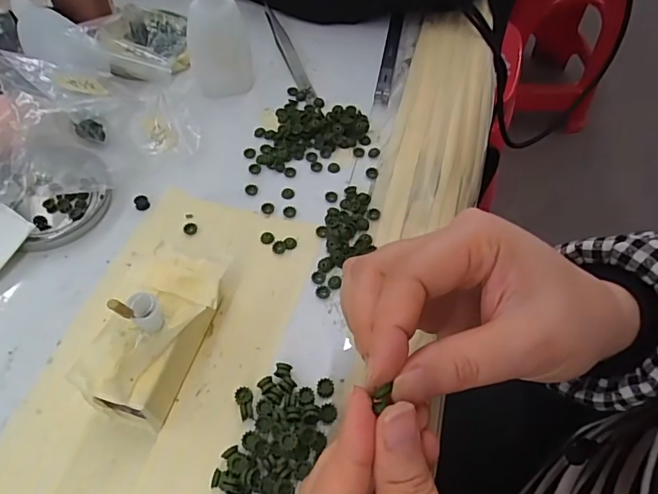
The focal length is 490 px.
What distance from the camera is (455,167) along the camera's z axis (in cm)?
33.3

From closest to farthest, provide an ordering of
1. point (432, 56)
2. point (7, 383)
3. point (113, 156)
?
point (7, 383) < point (113, 156) < point (432, 56)

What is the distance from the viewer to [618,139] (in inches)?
65.61

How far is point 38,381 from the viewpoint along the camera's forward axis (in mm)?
244

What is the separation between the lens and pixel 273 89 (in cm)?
37.8

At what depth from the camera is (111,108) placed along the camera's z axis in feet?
1.071

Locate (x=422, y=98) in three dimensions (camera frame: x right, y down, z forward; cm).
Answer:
(7.0, -11.1, 37.1)

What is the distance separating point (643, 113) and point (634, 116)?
32 millimetres

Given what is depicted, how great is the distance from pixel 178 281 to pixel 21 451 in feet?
0.349

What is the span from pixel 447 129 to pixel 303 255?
0.480ft

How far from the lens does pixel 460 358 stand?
171 millimetres

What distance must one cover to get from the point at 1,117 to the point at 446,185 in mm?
292

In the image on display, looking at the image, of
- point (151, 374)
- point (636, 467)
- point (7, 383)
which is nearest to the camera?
point (151, 374)

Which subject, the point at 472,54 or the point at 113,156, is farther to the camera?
the point at 472,54

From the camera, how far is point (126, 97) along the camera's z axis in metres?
0.359

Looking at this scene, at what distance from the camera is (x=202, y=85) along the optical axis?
0.365 metres

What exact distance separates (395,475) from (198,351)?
0.137 m

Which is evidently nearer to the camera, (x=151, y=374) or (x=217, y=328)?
(x=151, y=374)

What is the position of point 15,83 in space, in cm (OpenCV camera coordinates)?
(-18.6, -9.7, 29.4)

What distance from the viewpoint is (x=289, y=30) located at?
0.418m

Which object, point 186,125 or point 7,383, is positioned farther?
point 186,125

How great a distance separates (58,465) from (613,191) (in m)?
1.974

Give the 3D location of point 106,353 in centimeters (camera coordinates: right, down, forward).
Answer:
(-10.0, 4.8, 21.6)
